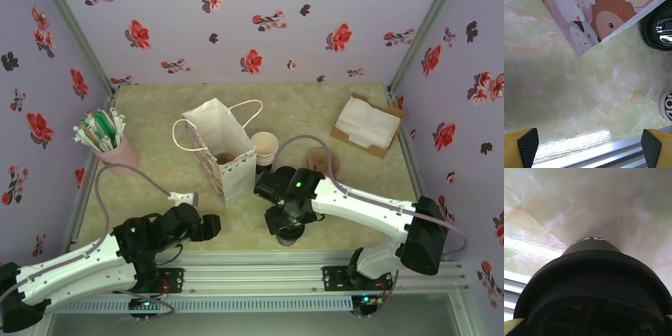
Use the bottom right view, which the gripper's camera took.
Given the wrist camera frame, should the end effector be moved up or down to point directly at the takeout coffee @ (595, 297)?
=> up
